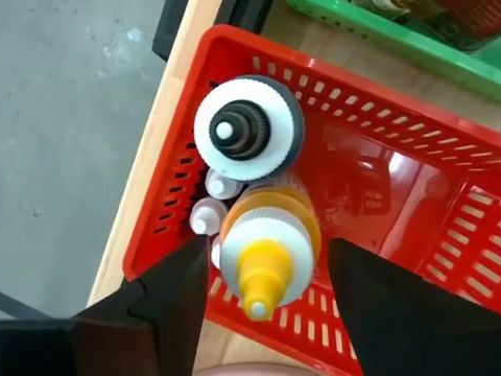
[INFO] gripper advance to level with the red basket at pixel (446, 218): 6.5 centimeters
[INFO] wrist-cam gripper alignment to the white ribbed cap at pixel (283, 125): right: 0.2 centimeters; up: 4.1 centimeters
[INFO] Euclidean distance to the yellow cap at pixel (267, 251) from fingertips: 2.2 centimeters
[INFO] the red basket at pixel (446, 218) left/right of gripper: right
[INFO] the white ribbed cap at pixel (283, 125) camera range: 9.0 centimeters
